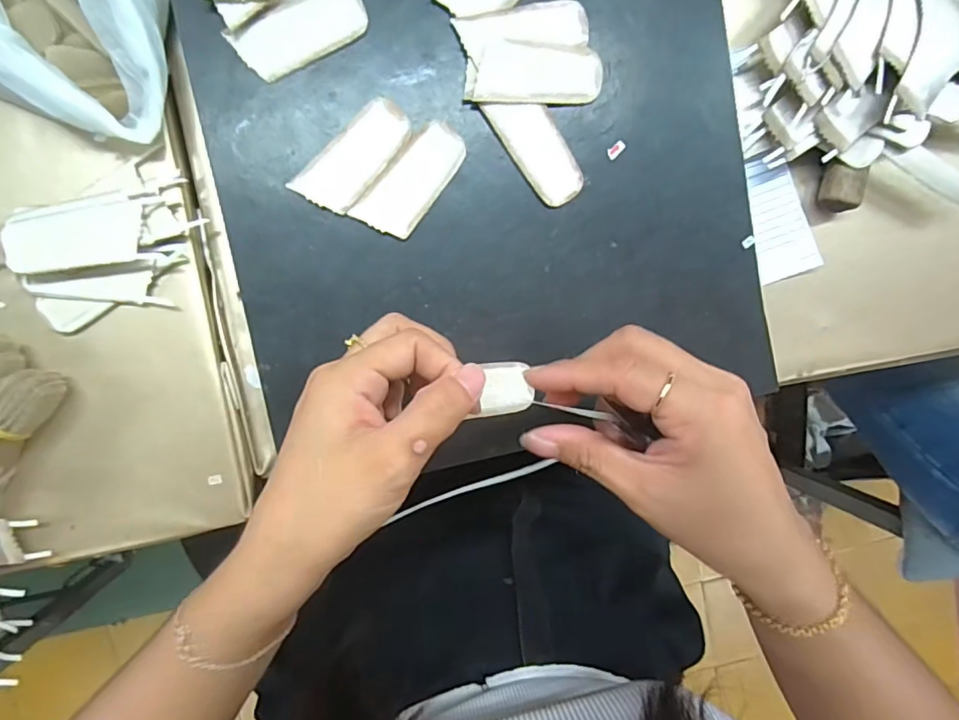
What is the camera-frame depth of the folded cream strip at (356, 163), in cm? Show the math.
Opposite edges: (312, 203), (403, 112)
Real size across the view: about 7.1 cm
Size in pixels = sqrt((403 - 312)^2 + (203 - 112)^2) = 129 px
Focal length: about 530 px
Distance = focal length * real size / size in pixels = 530 * 7.1 / 129 = 29.2 cm
